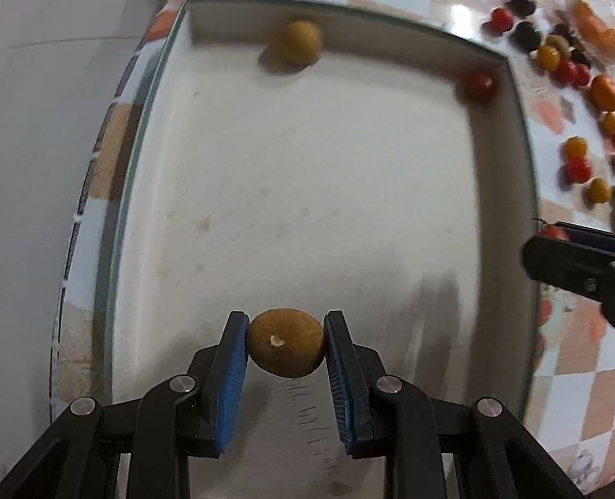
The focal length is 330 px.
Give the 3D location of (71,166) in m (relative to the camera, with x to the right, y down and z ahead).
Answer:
(-0.622, -0.214, 0.702)

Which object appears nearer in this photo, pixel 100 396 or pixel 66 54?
pixel 100 396

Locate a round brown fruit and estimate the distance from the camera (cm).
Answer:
(286, 343), 10.6 cm

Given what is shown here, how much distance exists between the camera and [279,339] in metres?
0.11

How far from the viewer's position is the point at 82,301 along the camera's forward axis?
15.6 cm

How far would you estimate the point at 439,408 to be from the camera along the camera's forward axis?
75 mm

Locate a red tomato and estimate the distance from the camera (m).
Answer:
[475, 84], 0.183 m

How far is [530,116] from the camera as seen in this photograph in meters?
0.20

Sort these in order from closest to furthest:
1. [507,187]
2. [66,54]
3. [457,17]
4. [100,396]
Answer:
[100,396] → [507,187] → [457,17] → [66,54]

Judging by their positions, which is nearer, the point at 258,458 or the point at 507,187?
the point at 258,458

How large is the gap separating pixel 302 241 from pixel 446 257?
0.267 feet

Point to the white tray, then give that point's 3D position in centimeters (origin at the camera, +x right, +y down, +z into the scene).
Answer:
(338,212), at (1.6, -1.9, 17.2)

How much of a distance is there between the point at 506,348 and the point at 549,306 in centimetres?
6.1

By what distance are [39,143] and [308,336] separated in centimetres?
101.6

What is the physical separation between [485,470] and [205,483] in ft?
0.53

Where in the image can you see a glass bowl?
(602, 34)

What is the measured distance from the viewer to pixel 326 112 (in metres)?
0.18

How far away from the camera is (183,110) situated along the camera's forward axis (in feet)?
0.56

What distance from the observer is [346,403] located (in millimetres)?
78

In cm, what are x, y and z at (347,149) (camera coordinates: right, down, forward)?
(2.3, -5.5, 17.8)

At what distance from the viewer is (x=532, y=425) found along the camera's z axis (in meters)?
0.18
